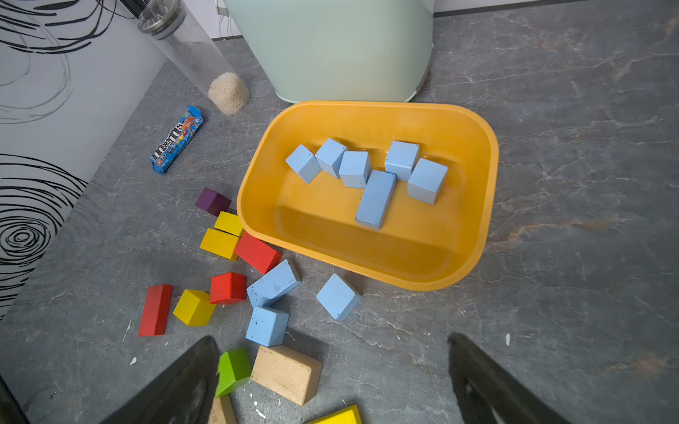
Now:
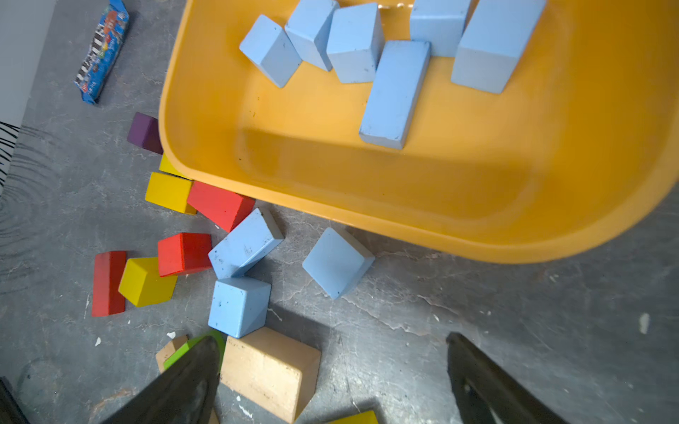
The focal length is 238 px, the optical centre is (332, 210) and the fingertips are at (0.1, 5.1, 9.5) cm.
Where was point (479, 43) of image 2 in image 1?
[417, 181]
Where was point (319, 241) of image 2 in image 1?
[327, 283]
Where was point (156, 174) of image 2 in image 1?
[210, 229]
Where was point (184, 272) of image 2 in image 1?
[225, 301]
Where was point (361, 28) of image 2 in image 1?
[359, 163]
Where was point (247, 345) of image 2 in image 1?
[274, 351]
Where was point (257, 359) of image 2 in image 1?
[280, 361]
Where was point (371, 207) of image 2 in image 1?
[360, 262]
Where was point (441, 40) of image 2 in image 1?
[401, 174]
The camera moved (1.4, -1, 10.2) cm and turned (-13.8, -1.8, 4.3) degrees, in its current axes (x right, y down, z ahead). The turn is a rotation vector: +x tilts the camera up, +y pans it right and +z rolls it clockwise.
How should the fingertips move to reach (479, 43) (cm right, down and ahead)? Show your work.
In image 1: (417, 181)
Lens distortion: small, but non-square pixels can throw off triangulation
Depth ≈ 12.1 cm
Right of the camera ≈ 7.5 cm
Down from the camera ≈ -8.0 cm
Offset = (right, down, depth) - fingertips = (7.5, -8.0, 12.1) - (0.1, 5.1, 9.5) = (7.4, -13.1, 2.6) cm
Between the fingers? no
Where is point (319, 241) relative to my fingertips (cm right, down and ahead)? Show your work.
In image 1: (327, 283)
Lens distortion: small, but non-square pixels can throw off triangulation
Depth ≈ 14.4 cm
Right of the camera ≈ -0.8 cm
Down from the camera ≈ 1.7 cm
Offset = (right, down, depth) - fingertips = (-0.8, 1.7, 14.4) - (0.1, 5.1, 9.5) = (-0.9, -3.4, 4.9) cm
Between the fingers? no
